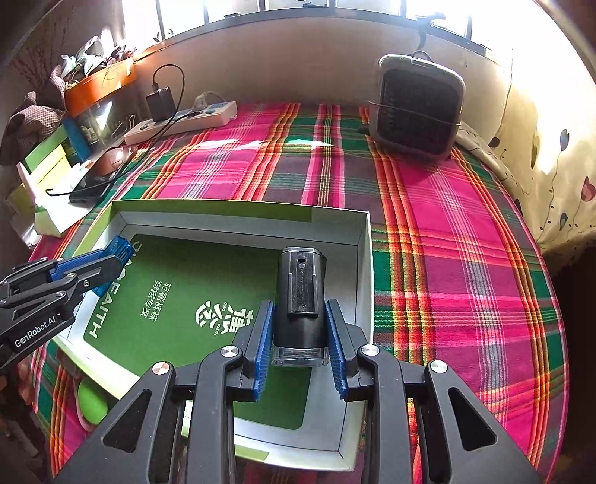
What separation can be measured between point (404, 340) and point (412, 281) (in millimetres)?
46

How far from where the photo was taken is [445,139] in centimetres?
21.3

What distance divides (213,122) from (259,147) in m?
0.139

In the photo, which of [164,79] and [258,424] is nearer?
[258,424]

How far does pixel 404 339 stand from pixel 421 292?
0.130 ft

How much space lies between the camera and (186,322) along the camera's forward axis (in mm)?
137

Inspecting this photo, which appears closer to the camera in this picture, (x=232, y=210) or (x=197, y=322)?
(x=197, y=322)

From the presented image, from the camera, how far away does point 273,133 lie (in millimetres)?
301

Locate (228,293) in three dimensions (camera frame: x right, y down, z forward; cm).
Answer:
(-4.6, 3.0, 14.9)

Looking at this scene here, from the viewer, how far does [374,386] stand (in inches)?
2.37

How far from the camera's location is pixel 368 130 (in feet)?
0.895

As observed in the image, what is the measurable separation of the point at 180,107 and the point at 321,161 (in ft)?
1.525

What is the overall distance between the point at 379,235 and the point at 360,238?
0.114 feet

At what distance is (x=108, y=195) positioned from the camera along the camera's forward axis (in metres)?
0.244

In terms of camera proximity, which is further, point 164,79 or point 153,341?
point 164,79

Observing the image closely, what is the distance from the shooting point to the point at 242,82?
1.292ft

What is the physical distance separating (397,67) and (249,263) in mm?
263

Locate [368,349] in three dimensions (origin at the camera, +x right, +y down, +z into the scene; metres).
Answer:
(0.027, 0.037, 0.077)

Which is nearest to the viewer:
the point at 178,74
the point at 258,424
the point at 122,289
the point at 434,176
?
the point at 258,424

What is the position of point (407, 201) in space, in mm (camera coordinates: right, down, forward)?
(108, -47, 203)

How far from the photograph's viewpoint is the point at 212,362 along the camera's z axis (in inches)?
2.72

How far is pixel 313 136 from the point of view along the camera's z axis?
11.45 inches

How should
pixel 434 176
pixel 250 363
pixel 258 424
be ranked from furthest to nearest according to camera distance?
1. pixel 434 176
2. pixel 258 424
3. pixel 250 363
